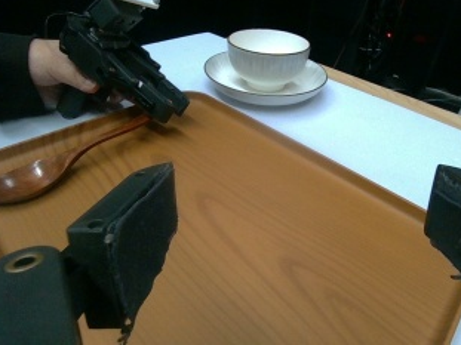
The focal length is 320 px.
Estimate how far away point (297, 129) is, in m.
0.397
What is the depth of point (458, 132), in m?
0.423
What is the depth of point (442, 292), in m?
0.227
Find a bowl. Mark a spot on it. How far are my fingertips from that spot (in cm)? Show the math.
Where the fingertips would meet: pixel (294, 192), depth ≈ 11.2 cm
Bowl: pixel (257, 64), depth ≈ 40.8 cm
Ahead = object depth − fingertip depth = 40.8 − 11.2 = 29.6 cm
Right of the fingertips ≈ -2.3 cm
Down from the fingertips ≈ -14.0 cm
Distance = √(ahead² + right² + down²) = √(29.6² + (-2.3)² + (-14.0)²) = 32.8 cm
